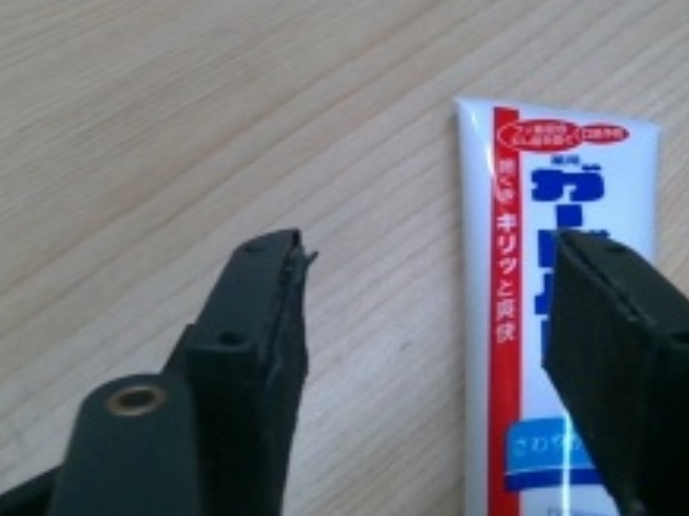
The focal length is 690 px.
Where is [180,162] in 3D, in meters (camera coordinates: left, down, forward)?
(0.049, -0.029, 0.207)

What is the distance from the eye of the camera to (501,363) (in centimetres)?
15.5

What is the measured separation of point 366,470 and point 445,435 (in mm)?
22

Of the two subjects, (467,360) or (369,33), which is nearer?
(467,360)

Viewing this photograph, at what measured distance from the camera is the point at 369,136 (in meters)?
0.208

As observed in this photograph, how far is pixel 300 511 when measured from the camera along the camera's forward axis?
0.559ft

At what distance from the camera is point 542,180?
181 millimetres

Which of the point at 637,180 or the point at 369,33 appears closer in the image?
the point at 637,180

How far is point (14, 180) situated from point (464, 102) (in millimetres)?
136

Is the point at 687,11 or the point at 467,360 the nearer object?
the point at 467,360

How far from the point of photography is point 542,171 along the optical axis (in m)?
0.183

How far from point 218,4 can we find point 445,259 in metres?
0.116

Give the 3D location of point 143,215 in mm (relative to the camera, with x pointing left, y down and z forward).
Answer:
(59, -12, 200)

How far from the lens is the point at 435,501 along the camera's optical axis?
0.559 ft

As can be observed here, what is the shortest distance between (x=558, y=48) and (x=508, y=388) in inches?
4.79

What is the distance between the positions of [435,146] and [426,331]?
58 millimetres

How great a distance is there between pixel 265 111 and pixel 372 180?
41 mm

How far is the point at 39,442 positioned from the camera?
0.584ft

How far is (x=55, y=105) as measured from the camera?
215 millimetres

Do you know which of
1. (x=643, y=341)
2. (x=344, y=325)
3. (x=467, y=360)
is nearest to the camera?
(x=643, y=341)

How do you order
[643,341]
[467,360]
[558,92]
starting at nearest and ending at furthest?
[643,341], [467,360], [558,92]

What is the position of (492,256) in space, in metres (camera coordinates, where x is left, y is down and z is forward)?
(-0.037, 0.000, 0.168)

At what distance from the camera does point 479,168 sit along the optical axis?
0.601ft
